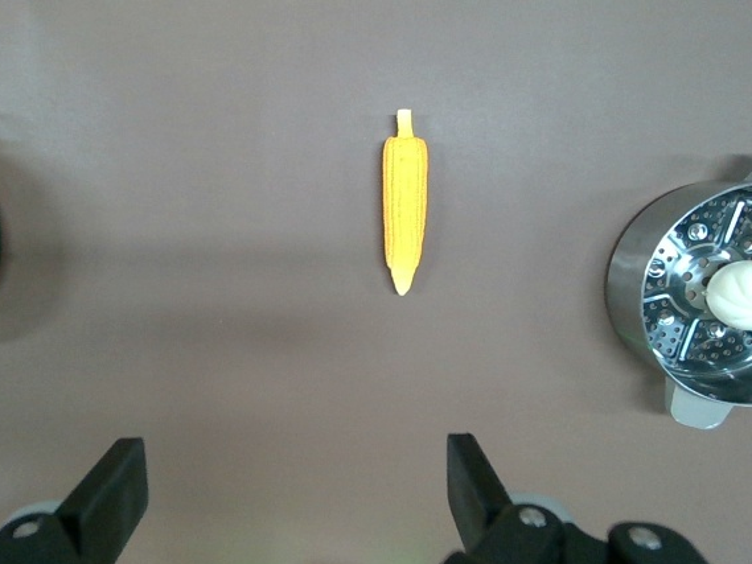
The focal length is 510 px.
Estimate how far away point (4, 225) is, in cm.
64.3
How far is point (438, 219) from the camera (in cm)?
60.9
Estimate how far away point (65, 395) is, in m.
0.676
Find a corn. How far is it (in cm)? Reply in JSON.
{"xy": [403, 155], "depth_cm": 56.5}
